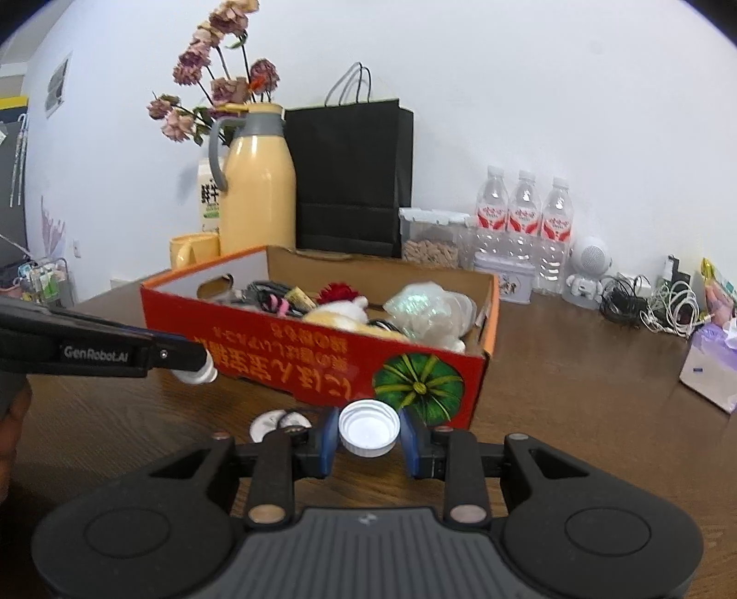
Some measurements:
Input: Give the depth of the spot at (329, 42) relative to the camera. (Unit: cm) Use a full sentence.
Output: The scene depth at the spot at (329, 42) is 56.1 centimetres.
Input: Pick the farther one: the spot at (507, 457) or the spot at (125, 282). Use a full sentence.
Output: From the camera's viewpoint, the farther of the spot at (507, 457) and the spot at (125, 282) is the spot at (125, 282).
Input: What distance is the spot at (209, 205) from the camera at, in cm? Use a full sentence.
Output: The spot at (209, 205) has a depth from the camera of 61.4 centimetres.
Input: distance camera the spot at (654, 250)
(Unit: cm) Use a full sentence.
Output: From the viewpoint of this photo, the spot at (654, 250) is 50.0 centimetres away.
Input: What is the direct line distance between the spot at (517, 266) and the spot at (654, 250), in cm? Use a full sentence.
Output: A straight line from the spot at (517, 266) to the spot at (654, 250) would be 34.4 centimetres long.
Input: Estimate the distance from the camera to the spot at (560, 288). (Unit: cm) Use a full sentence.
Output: In camera coordinates, the spot at (560, 288) has a depth of 58.5 centimetres.
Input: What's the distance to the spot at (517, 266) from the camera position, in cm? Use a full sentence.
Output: The camera sees the spot at (517, 266) at a depth of 50.9 centimetres.
